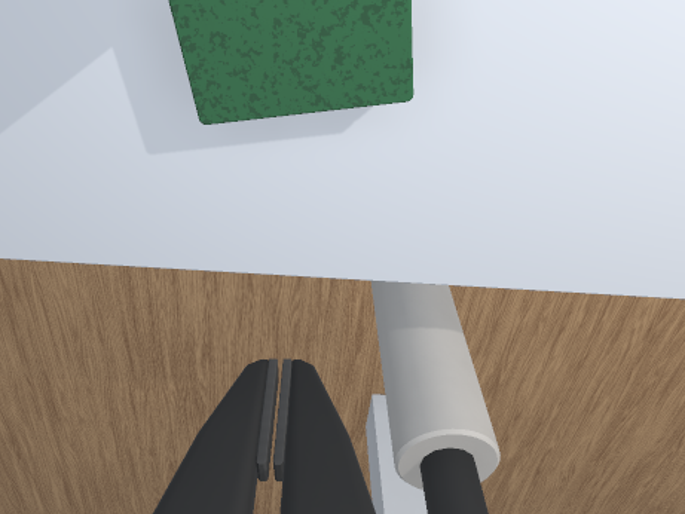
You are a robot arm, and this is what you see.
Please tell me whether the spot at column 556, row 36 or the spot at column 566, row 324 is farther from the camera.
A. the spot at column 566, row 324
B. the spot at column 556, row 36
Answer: A. the spot at column 566, row 324
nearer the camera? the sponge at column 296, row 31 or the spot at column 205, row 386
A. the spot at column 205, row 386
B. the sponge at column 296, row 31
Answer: B. the sponge at column 296, row 31
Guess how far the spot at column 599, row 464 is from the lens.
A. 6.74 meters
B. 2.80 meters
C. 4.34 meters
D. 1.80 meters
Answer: D. 1.80 meters
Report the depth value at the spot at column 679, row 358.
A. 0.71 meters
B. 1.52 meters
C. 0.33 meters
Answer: B. 1.52 meters
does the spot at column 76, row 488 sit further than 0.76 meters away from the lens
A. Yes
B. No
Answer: A. Yes
